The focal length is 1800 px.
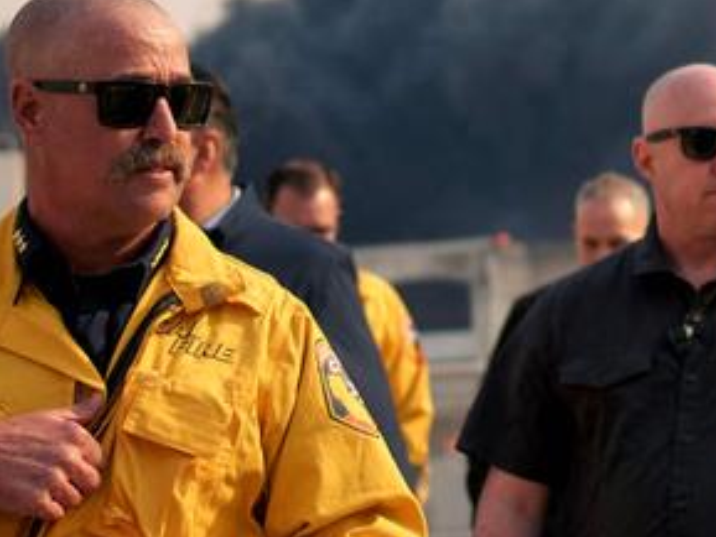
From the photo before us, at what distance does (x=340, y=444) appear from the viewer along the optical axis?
2.34 meters

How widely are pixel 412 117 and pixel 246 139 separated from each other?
5.83 meters

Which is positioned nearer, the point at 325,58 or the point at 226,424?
the point at 226,424

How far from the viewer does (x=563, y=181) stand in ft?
202

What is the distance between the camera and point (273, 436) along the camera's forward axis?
2335mm

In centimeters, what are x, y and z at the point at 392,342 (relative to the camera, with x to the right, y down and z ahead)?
(12, 25, 610)

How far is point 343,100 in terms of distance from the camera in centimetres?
6357

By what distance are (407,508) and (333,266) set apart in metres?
1.46

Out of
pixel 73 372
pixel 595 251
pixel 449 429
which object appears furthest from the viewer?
pixel 449 429

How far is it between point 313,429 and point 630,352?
1.21 metres

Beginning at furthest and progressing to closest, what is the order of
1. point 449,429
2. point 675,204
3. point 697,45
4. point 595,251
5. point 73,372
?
point 697,45
point 449,429
point 595,251
point 675,204
point 73,372

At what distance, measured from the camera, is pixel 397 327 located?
6125 millimetres

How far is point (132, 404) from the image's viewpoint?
7.30 ft

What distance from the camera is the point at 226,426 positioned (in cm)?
226

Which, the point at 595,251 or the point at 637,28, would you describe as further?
the point at 637,28

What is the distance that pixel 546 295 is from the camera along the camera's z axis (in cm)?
373

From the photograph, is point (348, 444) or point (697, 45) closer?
point (348, 444)

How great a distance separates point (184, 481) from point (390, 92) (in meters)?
61.8

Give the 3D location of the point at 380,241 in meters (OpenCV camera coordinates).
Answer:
(0.78, -0.95, 62.97)

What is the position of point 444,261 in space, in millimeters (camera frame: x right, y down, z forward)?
(1508, -130, 31398)

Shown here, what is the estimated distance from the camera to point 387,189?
63.0 m

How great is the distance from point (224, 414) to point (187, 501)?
119mm

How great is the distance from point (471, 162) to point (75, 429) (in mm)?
60577
